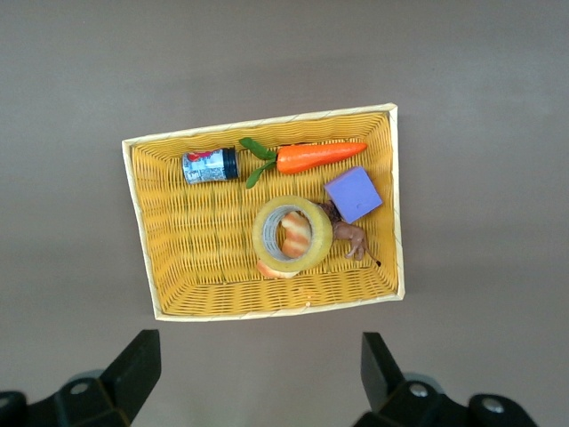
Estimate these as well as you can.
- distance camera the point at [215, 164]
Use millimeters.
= 499
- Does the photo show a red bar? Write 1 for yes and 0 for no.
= 0
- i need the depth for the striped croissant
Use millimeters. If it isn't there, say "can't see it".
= 535
